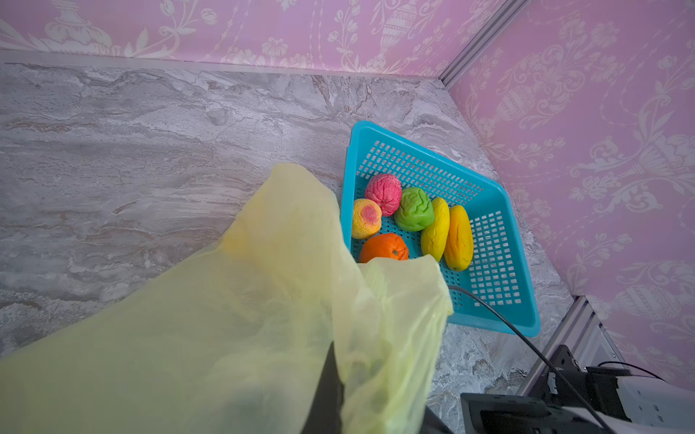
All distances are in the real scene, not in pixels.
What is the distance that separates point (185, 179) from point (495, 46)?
0.856m

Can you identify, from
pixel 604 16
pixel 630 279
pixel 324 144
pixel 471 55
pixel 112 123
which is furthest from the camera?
pixel 471 55

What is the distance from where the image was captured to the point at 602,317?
0.656m

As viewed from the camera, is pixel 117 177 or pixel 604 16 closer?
pixel 117 177

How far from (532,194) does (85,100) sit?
0.983 m

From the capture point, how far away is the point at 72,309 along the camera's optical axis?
0.802 ft

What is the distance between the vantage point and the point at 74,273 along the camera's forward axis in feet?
0.836

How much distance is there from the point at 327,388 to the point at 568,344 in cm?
75.9

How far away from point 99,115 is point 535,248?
935mm

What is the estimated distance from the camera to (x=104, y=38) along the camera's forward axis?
0.351 metres

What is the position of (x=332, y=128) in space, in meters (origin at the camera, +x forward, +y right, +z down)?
(0.495, -0.026, -0.160)

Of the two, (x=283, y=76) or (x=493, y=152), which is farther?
(x=493, y=152)

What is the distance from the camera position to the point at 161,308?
270mm

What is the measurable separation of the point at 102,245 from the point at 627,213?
0.989 m

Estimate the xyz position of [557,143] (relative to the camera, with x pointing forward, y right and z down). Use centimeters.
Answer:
(64.7, 56.5, -17.3)

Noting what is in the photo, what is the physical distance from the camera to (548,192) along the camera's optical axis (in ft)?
2.252

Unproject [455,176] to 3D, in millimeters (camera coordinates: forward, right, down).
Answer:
(461, 208, -64)

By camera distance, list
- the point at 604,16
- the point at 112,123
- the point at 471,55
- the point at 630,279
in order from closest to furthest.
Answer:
the point at 112,123, the point at 604,16, the point at 630,279, the point at 471,55

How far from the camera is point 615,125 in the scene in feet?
1.834

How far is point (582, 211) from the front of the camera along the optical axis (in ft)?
2.094

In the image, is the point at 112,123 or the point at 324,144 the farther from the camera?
the point at 324,144

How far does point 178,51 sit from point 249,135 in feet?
0.590

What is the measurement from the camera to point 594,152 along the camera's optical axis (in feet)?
1.953
